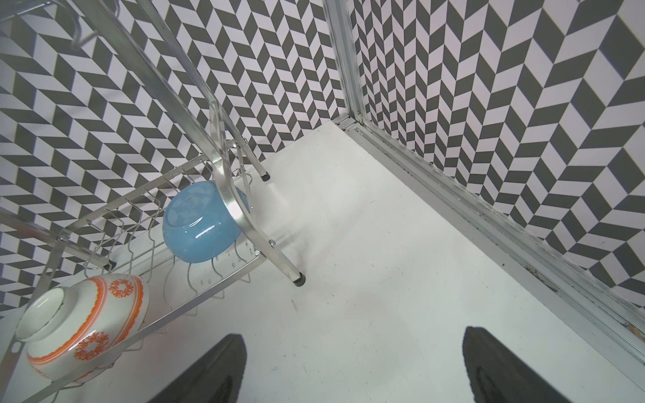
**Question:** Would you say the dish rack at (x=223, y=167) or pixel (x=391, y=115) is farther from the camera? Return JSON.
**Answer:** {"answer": "pixel (x=391, y=115)"}

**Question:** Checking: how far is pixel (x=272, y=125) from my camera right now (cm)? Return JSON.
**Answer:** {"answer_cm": 47.4}

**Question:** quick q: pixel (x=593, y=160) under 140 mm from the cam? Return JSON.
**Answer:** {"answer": false}

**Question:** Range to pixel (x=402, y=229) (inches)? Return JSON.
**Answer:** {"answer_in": 12.2}

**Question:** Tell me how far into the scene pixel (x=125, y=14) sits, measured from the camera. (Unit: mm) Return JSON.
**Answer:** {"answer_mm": 301}

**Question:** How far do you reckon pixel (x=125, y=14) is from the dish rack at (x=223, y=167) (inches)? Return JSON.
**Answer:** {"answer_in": 11.3}

